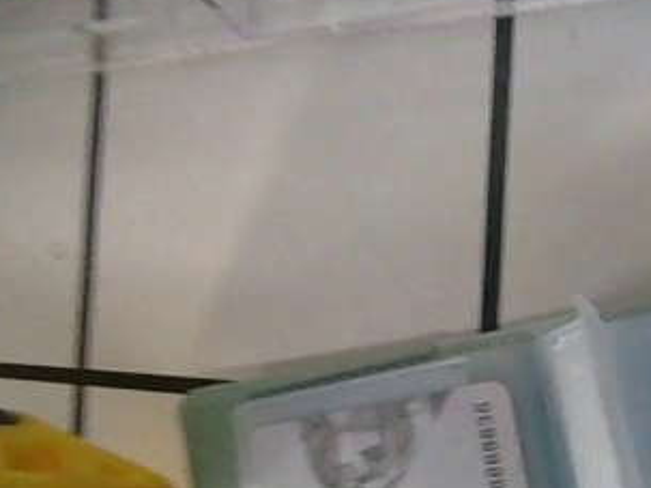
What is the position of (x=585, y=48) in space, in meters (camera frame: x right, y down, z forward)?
(0.048, -0.036, 0.157)

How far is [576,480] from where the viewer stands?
14.5 centimetres

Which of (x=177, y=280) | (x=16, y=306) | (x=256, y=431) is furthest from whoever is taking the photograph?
(x=16, y=306)

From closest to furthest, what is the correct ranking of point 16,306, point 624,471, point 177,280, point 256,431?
point 624,471 < point 256,431 < point 177,280 < point 16,306

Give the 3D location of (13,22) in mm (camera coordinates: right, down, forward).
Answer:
(-78, -55, 227)

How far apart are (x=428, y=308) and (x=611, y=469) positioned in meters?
0.046

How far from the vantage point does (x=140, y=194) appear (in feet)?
0.661

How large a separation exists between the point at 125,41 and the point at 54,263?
0.055m

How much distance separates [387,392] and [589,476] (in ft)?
0.133

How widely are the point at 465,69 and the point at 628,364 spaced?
65mm

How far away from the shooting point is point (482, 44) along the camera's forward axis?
16.6cm

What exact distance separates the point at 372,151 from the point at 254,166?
0.028m

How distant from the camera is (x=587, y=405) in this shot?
0.146m

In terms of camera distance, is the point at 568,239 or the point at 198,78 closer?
the point at 568,239

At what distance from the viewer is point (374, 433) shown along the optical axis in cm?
16.0

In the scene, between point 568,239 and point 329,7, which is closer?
point 568,239

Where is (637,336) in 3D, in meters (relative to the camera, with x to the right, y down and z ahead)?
(0.055, 0.016, 0.145)

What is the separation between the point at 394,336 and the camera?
0.547 feet

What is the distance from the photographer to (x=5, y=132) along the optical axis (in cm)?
22.5

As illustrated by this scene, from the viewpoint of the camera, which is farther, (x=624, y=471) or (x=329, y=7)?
(x=329, y=7)

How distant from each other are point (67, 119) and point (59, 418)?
72 mm

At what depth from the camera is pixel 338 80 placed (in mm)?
180

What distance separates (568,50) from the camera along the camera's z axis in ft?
0.518
